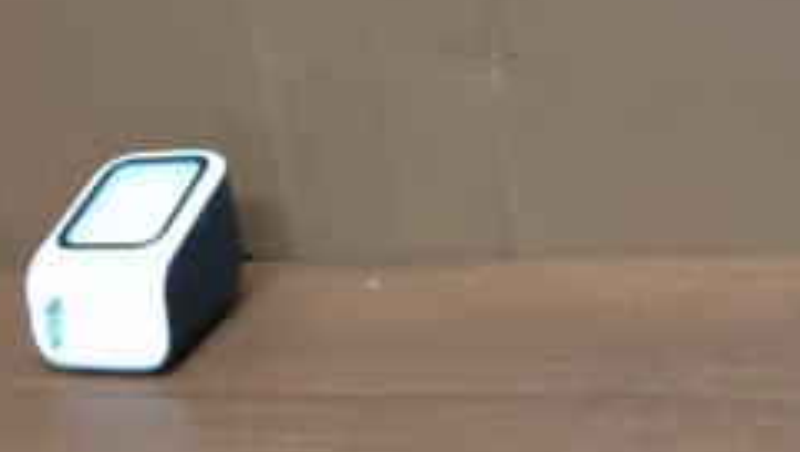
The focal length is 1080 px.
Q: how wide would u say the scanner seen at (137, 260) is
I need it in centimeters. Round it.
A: Side to side, the width of the scanner seen at (137, 260) is about 12 centimeters.
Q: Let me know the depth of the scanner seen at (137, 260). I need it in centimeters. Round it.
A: The camera sees the scanner seen at (137, 260) at a depth of 57 centimeters.
